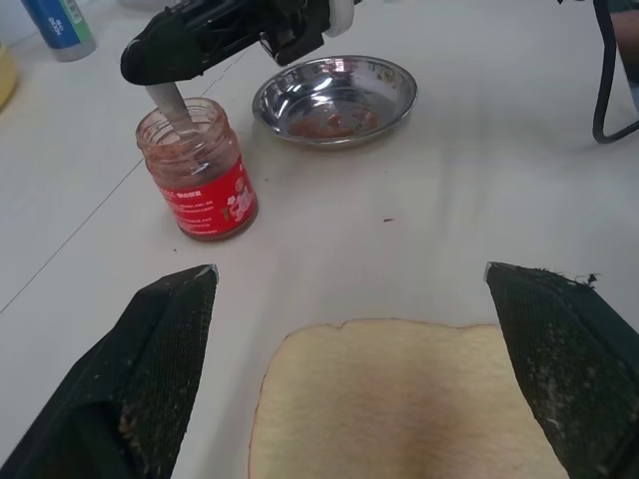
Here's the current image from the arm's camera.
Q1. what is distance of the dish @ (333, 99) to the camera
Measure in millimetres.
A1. Looks like 363 millimetres.

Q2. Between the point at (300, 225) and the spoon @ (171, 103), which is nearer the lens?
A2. The spoon @ (171, 103).

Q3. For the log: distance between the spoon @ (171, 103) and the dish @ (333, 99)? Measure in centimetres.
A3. Around 18 centimetres.

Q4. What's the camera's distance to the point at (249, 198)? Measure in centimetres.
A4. Roughly 26 centimetres from the viewpoint.

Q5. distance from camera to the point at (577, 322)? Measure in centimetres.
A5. Roughly 7 centimetres from the viewpoint.

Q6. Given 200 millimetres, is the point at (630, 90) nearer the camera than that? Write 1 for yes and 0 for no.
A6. 0

